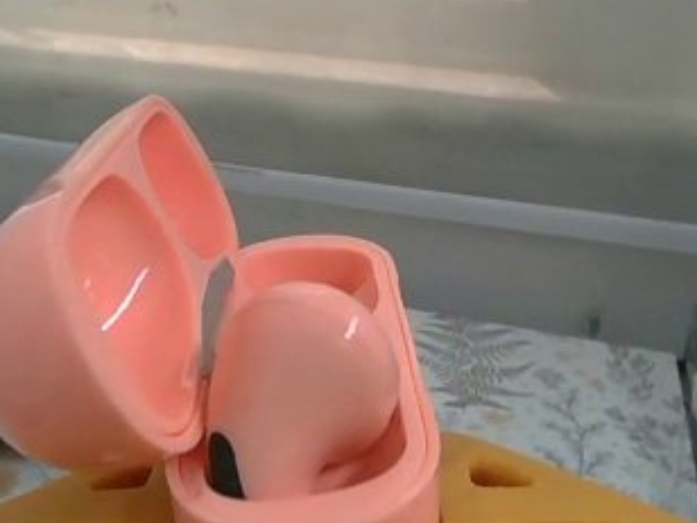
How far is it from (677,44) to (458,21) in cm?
18.5

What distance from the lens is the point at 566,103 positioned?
79.1 cm

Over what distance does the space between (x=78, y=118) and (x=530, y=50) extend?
460mm

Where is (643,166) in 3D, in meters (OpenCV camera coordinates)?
(0.262, -0.086, 0.801)

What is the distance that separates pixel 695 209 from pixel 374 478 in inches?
31.51

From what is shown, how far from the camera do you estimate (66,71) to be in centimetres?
87.9

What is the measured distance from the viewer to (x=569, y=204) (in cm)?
82.8

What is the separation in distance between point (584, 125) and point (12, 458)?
1.767 ft

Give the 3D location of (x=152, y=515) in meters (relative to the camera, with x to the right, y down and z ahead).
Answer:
(-0.016, 0.021, 0.076)

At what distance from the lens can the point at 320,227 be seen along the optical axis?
891 mm

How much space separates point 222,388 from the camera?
0.071m

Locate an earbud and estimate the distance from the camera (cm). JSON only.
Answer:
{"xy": [308, 367], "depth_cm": 6.8}

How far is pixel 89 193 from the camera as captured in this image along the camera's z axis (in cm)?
7.1

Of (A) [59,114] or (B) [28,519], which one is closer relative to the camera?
(B) [28,519]

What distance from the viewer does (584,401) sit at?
67.2cm

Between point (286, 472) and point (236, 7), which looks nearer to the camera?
point (286, 472)

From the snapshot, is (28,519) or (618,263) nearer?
(28,519)

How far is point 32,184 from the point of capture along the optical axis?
927 mm
